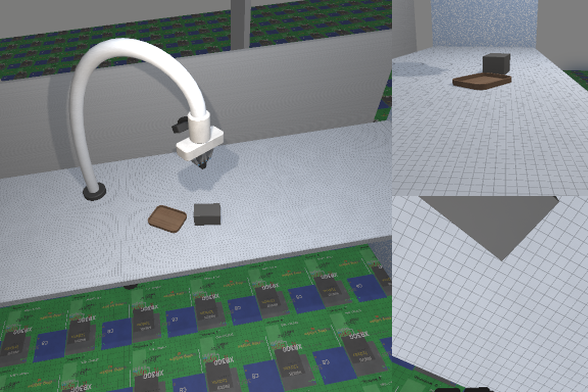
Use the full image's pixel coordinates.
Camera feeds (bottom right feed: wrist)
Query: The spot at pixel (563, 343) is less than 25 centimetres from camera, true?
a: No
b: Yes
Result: a
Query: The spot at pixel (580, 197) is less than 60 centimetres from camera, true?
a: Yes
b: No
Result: a
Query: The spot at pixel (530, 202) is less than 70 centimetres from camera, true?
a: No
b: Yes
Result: b
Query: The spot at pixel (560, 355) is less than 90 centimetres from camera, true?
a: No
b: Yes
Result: b
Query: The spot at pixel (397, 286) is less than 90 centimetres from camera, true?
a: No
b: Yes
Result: b
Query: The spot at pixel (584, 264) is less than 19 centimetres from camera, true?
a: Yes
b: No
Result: b
